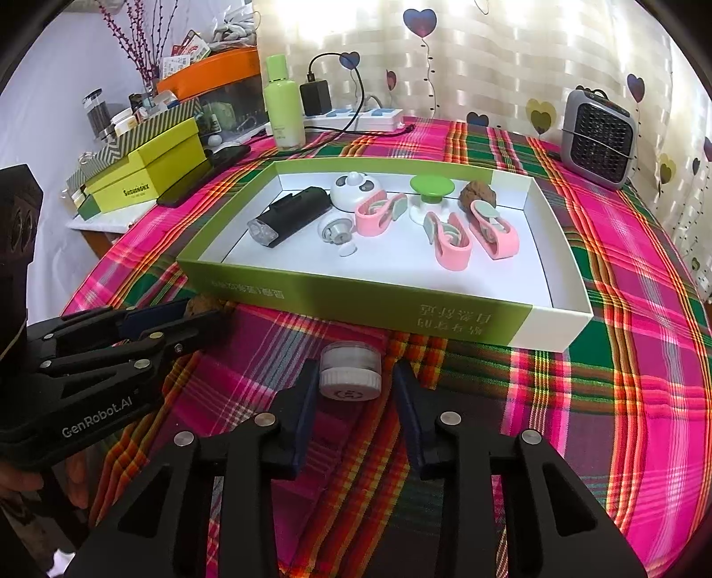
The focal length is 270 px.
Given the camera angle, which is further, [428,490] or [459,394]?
[459,394]

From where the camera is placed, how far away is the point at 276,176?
0.242m

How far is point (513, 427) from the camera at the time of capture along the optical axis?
0.332ft

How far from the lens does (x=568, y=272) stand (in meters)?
0.122

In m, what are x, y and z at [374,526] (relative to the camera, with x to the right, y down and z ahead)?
(0.008, 0.093, 0.083)

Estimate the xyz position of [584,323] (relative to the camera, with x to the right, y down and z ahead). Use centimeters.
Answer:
(11.1, 1.2, 9.7)

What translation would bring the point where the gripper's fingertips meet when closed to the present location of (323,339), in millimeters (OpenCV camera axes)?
(-18, -15, 16)

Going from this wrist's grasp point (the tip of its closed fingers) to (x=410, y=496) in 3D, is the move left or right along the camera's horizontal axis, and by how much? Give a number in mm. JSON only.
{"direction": "right", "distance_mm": 22}

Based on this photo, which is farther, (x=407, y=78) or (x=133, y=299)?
(x=407, y=78)

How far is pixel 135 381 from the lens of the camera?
0.228ft

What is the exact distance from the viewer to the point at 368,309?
133 millimetres

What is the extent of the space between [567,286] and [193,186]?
0.411m

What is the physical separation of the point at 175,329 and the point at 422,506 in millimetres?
140

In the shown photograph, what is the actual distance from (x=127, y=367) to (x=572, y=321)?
7.43 inches

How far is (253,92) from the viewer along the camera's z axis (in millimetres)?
459

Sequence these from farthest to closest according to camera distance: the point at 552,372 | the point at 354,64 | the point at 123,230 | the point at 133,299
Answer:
the point at 354,64 → the point at 123,230 → the point at 133,299 → the point at 552,372

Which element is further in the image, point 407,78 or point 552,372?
point 407,78

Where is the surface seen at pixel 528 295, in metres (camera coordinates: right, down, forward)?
(0.109, -0.002, 0.146)

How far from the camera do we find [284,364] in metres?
0.138

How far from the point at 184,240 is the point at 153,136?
11.38 inches

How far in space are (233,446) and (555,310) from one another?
13.3cm

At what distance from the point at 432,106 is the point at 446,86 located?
56 millimetres

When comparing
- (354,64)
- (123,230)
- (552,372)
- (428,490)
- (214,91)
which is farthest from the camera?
(354,64)

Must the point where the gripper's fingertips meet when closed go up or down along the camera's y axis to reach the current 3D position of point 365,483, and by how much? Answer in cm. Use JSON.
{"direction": "down", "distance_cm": 4.1}

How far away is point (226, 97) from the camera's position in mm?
419

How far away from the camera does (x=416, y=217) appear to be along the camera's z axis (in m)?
0.200

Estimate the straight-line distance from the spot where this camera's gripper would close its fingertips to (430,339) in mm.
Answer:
42
